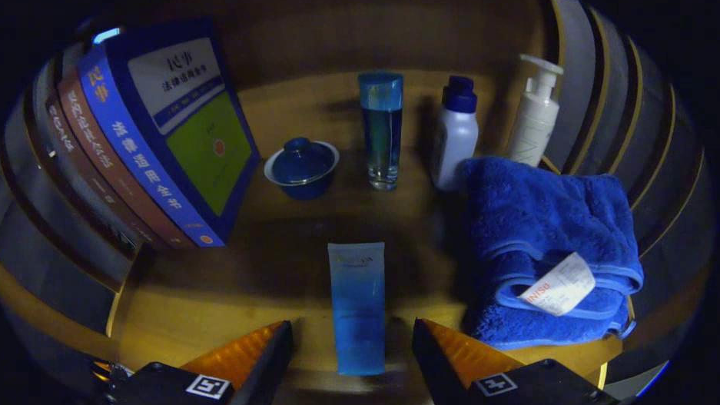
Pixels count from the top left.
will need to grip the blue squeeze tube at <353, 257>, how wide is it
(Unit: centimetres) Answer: 3.8
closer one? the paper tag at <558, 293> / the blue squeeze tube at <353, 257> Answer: paper tag
